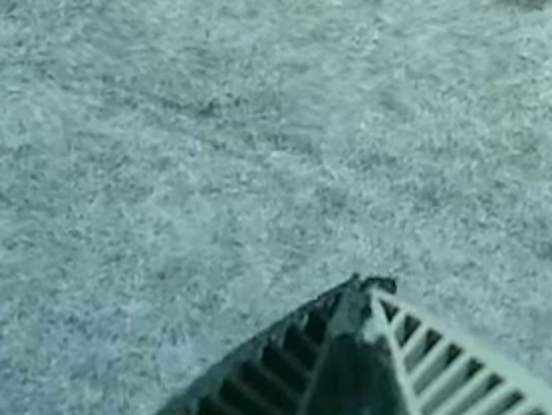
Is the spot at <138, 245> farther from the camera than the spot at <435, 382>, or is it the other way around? The spot at <138, 245>.
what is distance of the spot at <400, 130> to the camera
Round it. Approximately 0.23 m.
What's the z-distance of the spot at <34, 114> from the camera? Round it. Approximately 0.24 m.
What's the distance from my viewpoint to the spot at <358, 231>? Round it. Approximately 0.21 m.
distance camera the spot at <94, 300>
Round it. Approximately 0.21 m.
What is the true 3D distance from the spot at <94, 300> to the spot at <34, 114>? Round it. Approximately 0.06 m.
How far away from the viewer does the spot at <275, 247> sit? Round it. Approximately 0.21 m.
